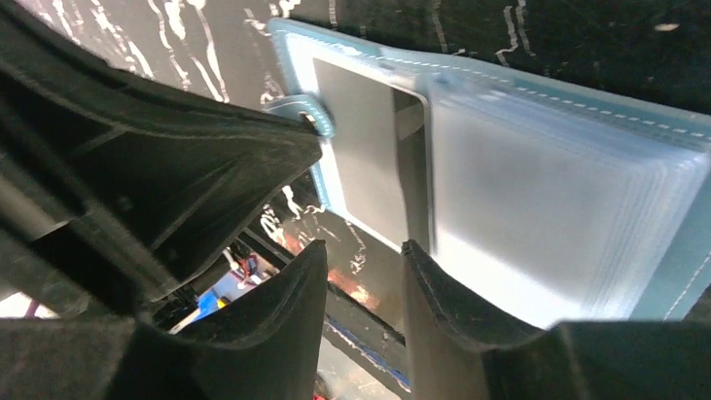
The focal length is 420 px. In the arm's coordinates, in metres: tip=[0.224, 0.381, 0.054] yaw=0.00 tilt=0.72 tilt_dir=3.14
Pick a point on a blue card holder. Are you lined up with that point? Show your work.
Blue card holder: pixel (594, 193)
Spot straight below the gripper: (411, 197)
Error right in the picture ≈ 0.053 m
Error up in the picture ≈ 0.043 m
Picture right, in the arm's axes = (cos(yaw), sin(yaw)) = (cos(0.00), sin(0.00)) = (1.000, 0.000)
Picture up, in the arm's axes = (-sin(yaw), cos(yaw)) = (0.000, 1.000)
Move = error right × picture right + error up × picture up = 0.053 × (1.000, 0.000) + 0.043 × (0.000, 1.000) = (0.053, 0.043) m
New position = tip + move = (0.224, 0.381) + (0.053, 0.043) = (0.277, 0.424) m
Distance to move = √(0.053² + 0.043²) = 0.068 m
Lined up (within 0.02 m)? 0.068 ≥ 0.02, so no
